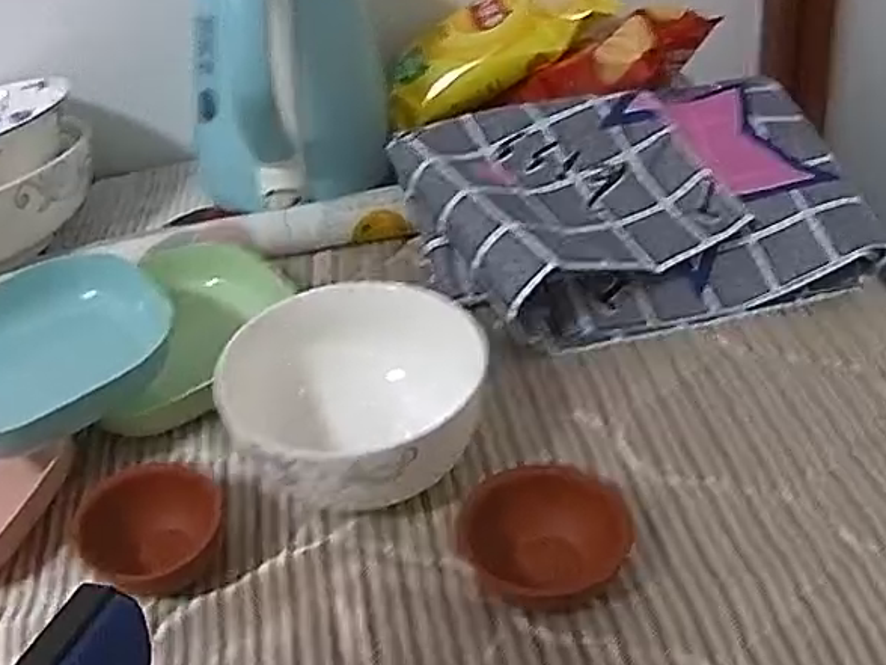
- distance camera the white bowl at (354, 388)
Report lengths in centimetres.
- Around 45.3 centimetres
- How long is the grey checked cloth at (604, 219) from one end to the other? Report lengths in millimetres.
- Around 267 millimetres
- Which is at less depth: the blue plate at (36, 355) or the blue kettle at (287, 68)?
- The blue plate
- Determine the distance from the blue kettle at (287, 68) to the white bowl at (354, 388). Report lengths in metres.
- Around 0.235 metres
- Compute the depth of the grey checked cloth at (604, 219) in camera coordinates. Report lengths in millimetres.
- Around 550 millimetres
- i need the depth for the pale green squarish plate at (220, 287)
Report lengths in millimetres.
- Around 544 millimetres
